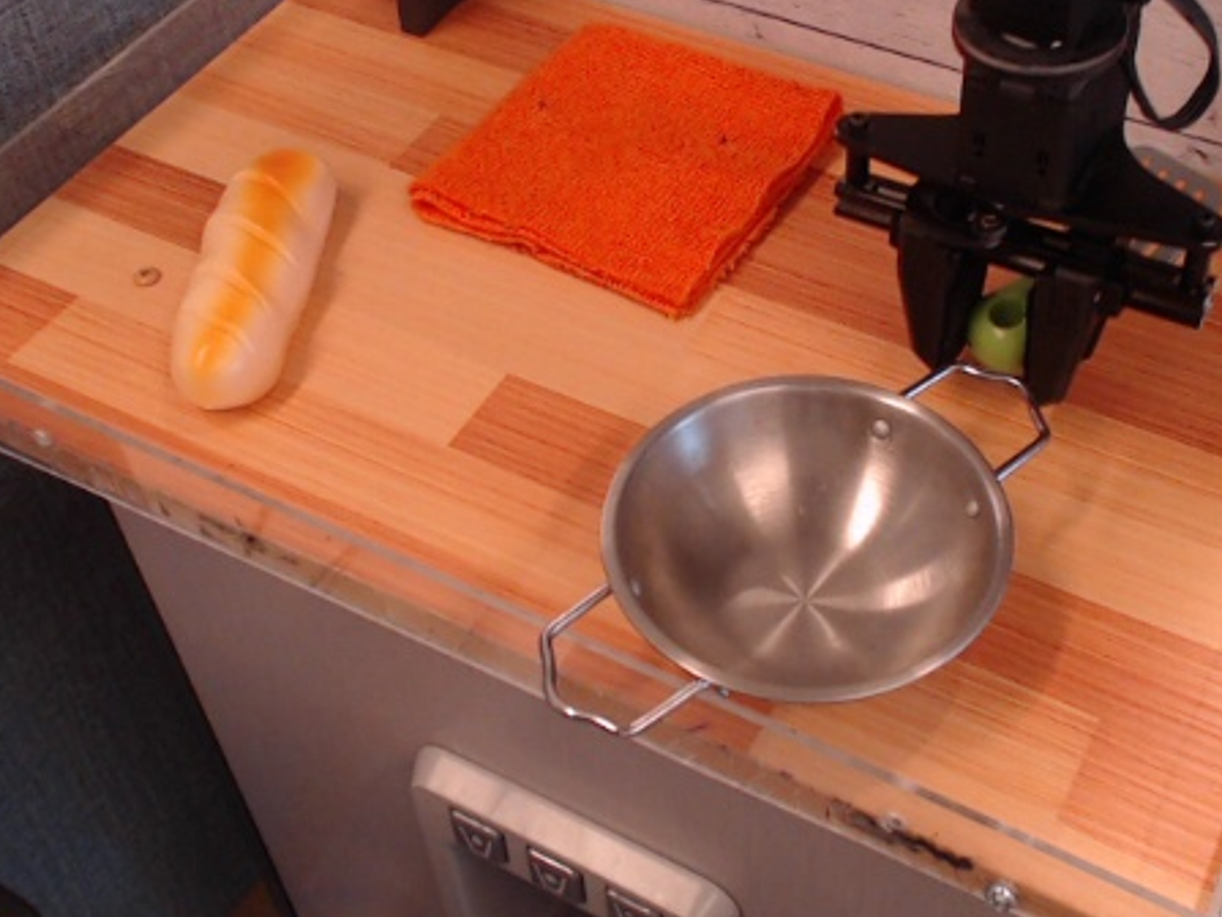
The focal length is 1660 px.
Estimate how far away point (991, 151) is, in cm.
40.0
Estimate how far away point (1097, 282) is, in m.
0.406
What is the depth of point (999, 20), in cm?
37.5
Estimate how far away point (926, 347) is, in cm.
45.3
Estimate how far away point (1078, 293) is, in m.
0.410
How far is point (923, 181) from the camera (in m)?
0.429
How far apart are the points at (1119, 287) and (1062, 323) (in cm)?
1.7
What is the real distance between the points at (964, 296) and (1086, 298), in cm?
5.0
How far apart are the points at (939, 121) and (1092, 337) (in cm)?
6.8
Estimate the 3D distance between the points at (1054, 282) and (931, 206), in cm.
3.8
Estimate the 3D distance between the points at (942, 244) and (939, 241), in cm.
0.1
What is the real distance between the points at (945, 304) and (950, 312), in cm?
0.8
